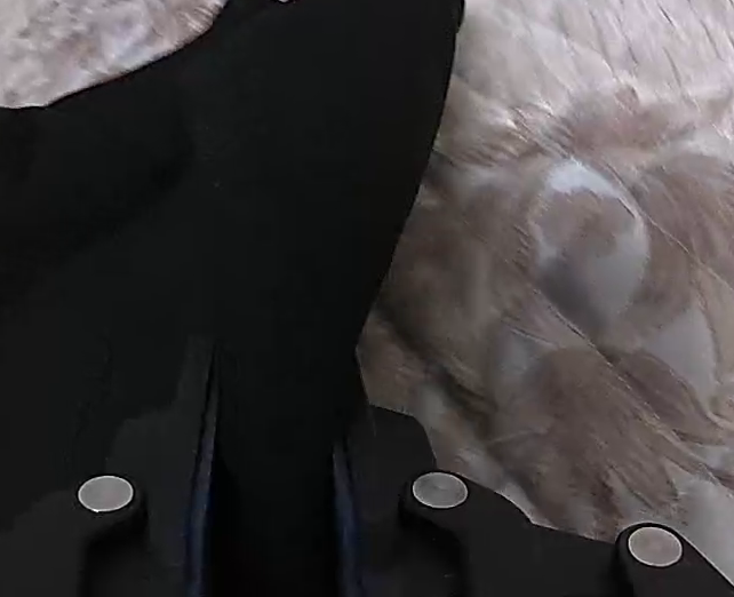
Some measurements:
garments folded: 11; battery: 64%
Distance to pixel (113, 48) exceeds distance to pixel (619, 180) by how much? 5.1 inches.
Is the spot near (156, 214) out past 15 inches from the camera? No.
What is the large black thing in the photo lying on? patterned, wrinkled fabric
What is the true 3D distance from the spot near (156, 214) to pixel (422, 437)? 3.7 inches.
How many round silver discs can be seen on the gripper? There are three round silver discs.
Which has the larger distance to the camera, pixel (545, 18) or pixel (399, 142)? Pixel (545, 18).
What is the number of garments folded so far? 11 garments
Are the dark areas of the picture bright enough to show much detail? no, they're nearly black
